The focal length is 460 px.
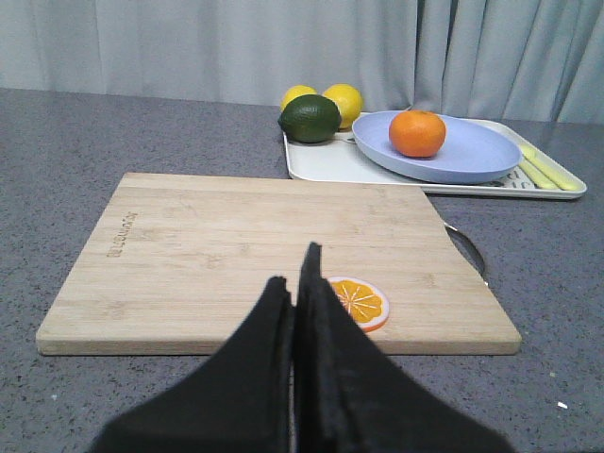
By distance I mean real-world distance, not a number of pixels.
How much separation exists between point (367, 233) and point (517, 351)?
0.157 meters

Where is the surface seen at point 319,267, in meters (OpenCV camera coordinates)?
(0.004, 0.016, 0.123)

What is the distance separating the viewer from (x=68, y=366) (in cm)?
29.6

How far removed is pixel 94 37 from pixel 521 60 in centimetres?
71.5

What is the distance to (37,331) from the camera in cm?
29.8

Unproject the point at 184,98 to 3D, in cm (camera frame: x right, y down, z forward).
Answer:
(-20.3, -18.3, 79.5)

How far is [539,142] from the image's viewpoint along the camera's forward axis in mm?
761

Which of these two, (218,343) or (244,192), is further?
(244,192)

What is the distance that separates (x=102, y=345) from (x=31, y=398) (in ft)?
0.153

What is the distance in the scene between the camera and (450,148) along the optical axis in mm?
692

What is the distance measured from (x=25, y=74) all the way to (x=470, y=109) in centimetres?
76.5

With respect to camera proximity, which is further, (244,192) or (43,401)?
(244,192)

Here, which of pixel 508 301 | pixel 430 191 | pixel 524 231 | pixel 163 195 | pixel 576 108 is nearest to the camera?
pixel 508 301

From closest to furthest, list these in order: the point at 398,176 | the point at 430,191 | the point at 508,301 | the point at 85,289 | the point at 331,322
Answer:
the point at 331,322 < the point at 85,289 < the point at 508,301 < the point at 430,191 < the point at 398,176

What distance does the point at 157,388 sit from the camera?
0.942ft

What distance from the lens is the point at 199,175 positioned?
0.549 m

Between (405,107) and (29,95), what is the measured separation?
0.625 m

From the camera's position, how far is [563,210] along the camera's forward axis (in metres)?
0.553

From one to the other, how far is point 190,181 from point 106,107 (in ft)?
1.067

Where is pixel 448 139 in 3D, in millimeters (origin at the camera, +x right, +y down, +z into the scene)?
(225, -102, 717)

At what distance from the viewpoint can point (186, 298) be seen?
0.336 metres

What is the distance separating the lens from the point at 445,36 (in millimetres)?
781
